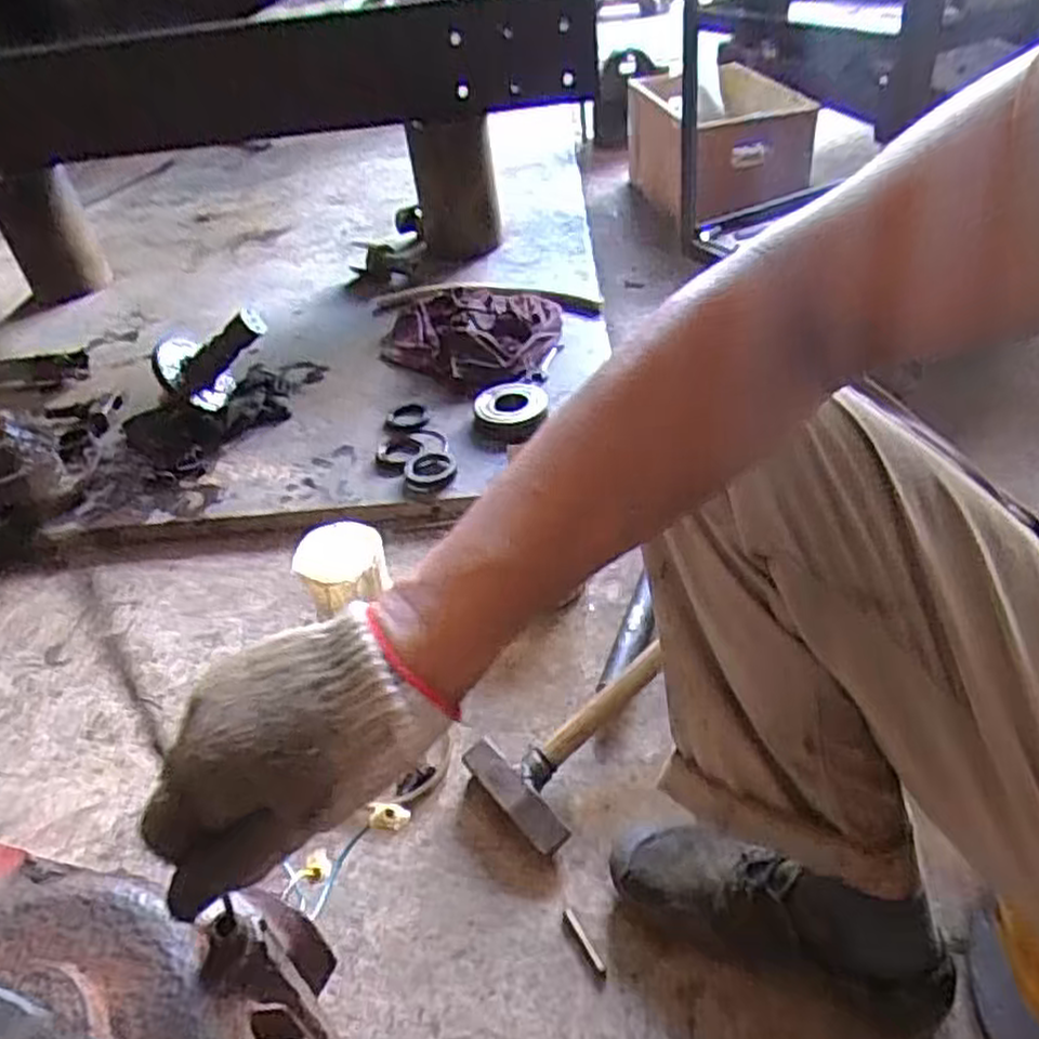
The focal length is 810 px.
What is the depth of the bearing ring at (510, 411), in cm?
115.6
